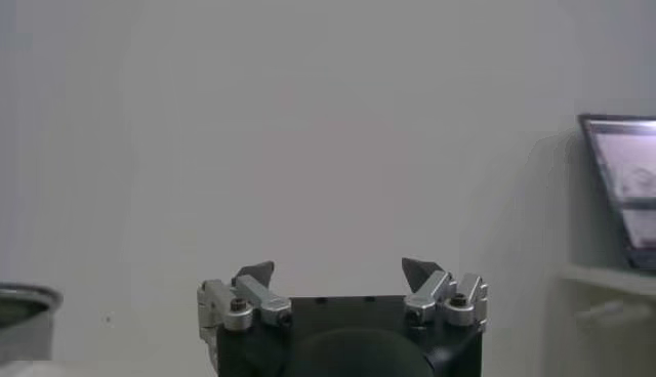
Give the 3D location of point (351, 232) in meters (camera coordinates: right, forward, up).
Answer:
(0.033, 0.543, -0.060)

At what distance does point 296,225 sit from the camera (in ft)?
1.763

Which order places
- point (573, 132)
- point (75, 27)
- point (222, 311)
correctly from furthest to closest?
point (573, 132), point (75, 27), point (222, 311)

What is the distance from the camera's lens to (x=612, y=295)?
0.465 meters

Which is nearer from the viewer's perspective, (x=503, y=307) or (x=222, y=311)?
(x=222, y=311)

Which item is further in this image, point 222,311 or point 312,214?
point 312,214

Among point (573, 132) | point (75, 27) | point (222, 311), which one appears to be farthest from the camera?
point (573, 132)

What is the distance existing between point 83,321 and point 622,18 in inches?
41.31

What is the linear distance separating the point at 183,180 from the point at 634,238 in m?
0.668

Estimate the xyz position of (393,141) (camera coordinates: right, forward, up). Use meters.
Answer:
(0.104, 0.561, 0.087)

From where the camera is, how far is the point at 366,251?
54.3cm

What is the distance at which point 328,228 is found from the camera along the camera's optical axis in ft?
1.775

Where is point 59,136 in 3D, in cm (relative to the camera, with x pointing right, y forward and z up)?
(-41.7, 51.5, 8.9)

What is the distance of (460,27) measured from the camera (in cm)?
58.9

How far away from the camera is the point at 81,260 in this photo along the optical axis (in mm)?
508

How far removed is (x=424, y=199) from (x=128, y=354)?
1.705ft

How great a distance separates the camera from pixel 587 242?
22.33 inches

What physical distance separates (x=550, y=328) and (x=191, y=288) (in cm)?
58.3

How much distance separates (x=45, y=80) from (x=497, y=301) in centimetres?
79.8

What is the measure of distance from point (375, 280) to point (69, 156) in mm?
514

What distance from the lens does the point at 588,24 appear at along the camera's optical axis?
609 millimetres

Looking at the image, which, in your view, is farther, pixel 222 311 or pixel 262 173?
pixel 262 173

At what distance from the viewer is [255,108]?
21.54 inches
